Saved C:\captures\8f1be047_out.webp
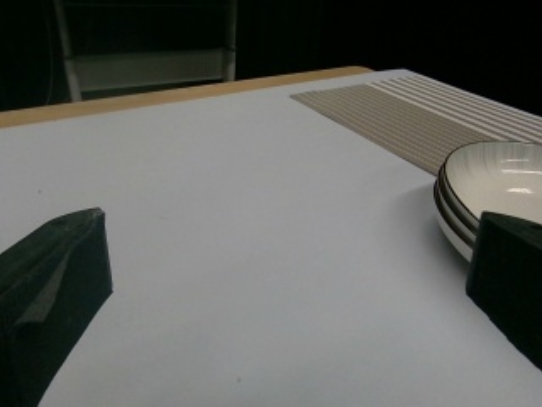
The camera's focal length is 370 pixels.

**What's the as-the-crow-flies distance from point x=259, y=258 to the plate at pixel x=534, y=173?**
25.3 cm

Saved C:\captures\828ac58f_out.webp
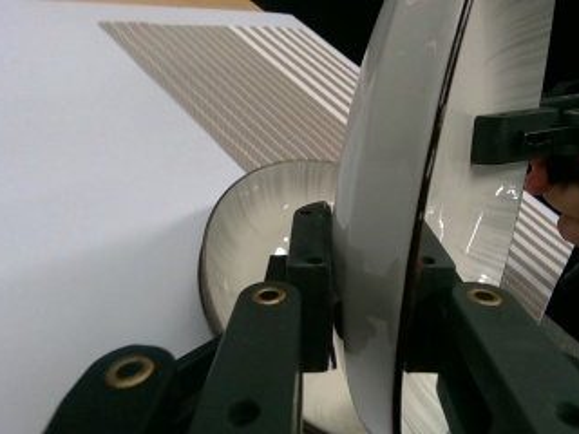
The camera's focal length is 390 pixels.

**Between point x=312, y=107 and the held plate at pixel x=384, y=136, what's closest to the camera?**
the held plate at pixel x=384, y=136

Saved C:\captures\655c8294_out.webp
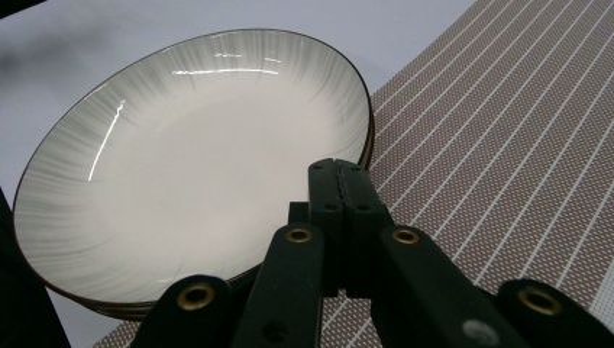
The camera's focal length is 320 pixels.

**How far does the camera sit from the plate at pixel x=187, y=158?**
21.0 cm

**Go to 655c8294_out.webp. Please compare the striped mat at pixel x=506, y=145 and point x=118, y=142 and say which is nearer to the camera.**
the striped mat at pixel x=506, y=145

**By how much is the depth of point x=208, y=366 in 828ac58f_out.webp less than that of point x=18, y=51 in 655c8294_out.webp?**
26.8 cm

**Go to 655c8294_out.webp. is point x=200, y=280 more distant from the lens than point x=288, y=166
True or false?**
false

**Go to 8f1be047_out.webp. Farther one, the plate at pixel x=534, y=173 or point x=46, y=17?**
point x=46, y=17

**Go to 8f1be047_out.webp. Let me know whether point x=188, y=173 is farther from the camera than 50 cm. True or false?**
false

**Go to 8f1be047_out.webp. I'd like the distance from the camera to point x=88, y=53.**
143.9 cm

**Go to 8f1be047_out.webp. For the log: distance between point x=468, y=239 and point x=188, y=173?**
21.9 cm

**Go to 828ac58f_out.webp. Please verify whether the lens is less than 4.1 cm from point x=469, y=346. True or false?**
false

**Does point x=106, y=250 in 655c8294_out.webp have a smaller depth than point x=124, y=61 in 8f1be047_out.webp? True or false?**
true

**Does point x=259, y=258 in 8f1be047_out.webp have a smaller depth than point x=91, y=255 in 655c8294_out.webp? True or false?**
false

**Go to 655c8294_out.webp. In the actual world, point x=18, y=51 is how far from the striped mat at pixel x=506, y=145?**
47.1 cm

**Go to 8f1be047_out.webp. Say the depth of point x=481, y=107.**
54.8 cm

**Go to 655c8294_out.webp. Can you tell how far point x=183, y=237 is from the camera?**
17.7 cm

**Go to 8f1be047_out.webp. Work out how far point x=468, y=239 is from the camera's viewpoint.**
23.0 cm

